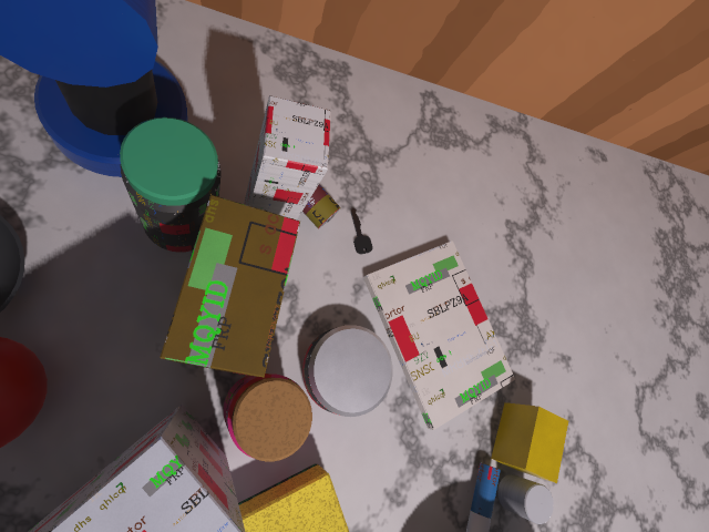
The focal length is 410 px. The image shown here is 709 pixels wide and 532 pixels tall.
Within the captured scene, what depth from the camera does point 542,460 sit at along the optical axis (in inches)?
16.31

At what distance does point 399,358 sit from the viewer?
442 mm

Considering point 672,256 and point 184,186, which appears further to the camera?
point 672,256

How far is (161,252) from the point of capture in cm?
39.0

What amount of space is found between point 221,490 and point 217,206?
6.44 inches

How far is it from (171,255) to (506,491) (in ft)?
1.373

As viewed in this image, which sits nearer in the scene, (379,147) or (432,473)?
(432,473)

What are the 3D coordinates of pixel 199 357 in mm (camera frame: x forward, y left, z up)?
(238, 89, -53)

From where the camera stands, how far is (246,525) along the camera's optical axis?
1.071ft

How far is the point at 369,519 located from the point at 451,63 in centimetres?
52.2

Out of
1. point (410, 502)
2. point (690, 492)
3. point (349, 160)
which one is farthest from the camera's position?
point (690, 492)

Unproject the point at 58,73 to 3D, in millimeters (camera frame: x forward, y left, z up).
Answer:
(265, 191, 124)

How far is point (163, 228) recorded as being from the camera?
1.072ft

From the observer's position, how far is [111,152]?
362 millimetres

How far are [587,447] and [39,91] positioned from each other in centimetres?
68.1

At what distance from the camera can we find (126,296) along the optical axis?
0.372 m

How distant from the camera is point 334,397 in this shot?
1.240 ft

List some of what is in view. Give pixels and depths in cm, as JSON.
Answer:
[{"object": "can", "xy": [348, 370], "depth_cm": 38.8}, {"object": "box", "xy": [289, 157], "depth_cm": 25.1}, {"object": "book", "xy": [439, 333], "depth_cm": 45.5}, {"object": "jar", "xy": [170, 178], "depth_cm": 27.7}]
